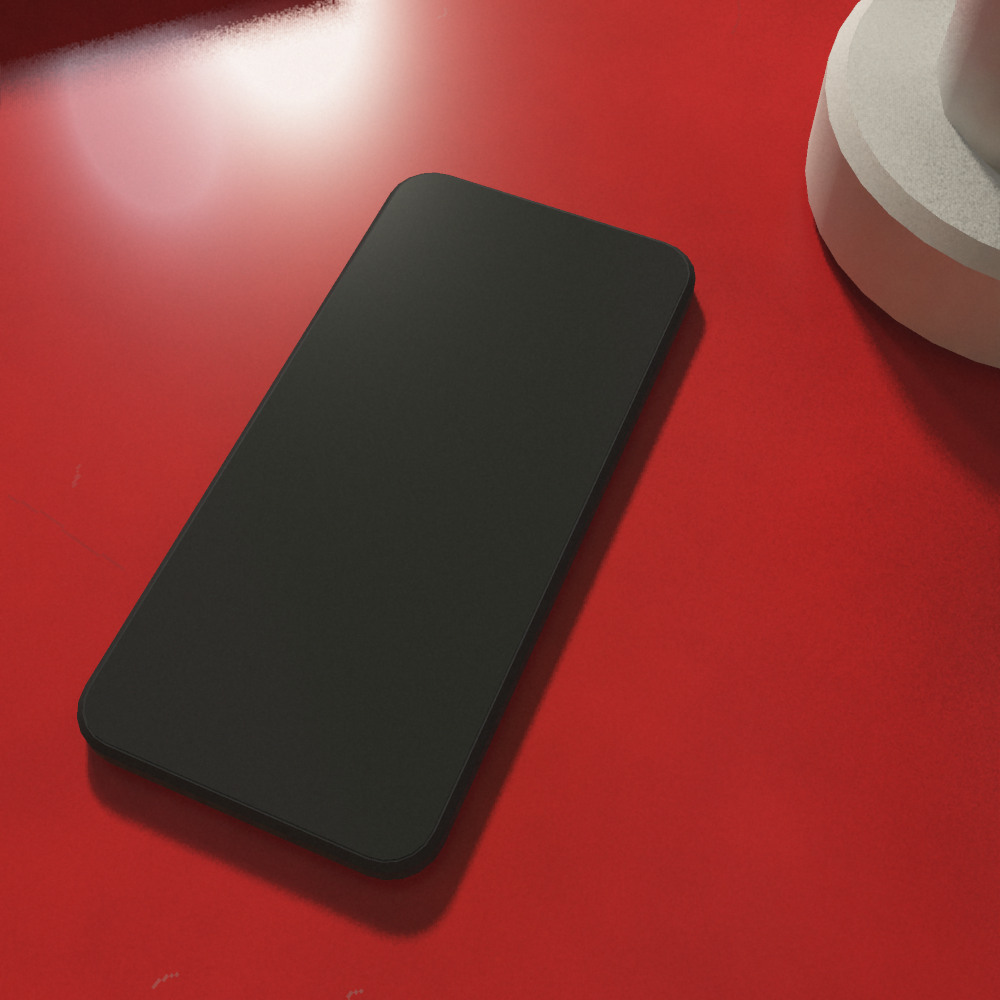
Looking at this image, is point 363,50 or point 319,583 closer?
point 319,583

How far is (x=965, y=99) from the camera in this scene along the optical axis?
296 mm

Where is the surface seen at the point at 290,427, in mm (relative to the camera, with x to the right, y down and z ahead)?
(-46, -16, 299)

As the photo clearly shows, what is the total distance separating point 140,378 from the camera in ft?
1.040

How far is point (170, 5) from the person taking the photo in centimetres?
38.0

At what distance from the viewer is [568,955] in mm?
251

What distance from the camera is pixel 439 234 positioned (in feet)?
1.069

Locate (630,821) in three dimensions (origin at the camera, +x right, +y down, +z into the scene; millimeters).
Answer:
(25, 61, 263)

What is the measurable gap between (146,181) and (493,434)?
121 millimetres

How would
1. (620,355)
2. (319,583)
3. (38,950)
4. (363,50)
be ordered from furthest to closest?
(363,50), (620,355), (319,583), (38,950)

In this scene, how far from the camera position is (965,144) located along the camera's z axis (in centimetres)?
30.1

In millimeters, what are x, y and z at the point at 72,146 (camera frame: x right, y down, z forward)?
(-110, -91, 354)

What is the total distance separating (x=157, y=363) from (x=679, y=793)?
0.154 meters

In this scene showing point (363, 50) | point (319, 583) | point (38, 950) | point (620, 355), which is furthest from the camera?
point (363, 50)

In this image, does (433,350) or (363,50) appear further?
(363,50)

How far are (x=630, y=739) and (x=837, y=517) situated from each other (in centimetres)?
6.8

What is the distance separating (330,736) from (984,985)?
0.419ft

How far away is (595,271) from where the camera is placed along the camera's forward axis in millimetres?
319

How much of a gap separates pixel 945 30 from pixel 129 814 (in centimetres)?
24.9

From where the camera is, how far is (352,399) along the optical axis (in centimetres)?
30.3

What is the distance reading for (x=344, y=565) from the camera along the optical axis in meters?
0.282

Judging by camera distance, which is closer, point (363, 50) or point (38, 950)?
point (38, 950)
